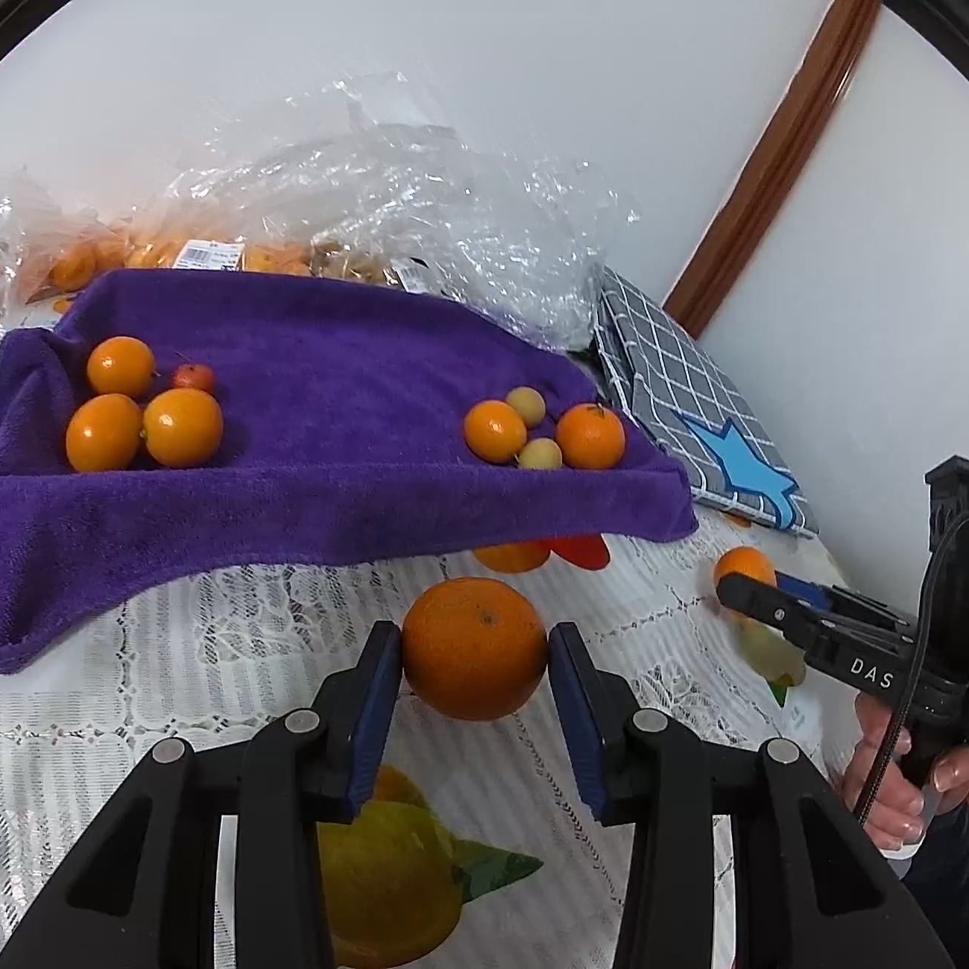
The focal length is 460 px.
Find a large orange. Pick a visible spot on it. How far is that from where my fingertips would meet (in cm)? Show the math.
Where the fingertips would meet: pixel (473, 636), depth ≈ 13.1 cm
Large orange: pixel (591, 435), depth ≈ 25.5 cm
Ahead = object depth - fingertip depth = 25.5 - 13.1 = 12.4 cm
Right of the fingertips ≈ 6.7 cm
Down from the fingertips ≈ -8.1 cm
Total distance = sqrt(ahead^2 + right^2 + down^2) = sqrt(12.4^2 + 6.7^2 + (-8.1)^2) = 16.3 cm
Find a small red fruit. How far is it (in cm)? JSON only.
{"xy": [189, 375], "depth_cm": 17.2}
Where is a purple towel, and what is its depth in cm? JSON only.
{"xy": [346, 391], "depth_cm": 23.9}
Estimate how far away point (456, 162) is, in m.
0.312
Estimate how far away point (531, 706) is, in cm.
15.2
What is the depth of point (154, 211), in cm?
25.0
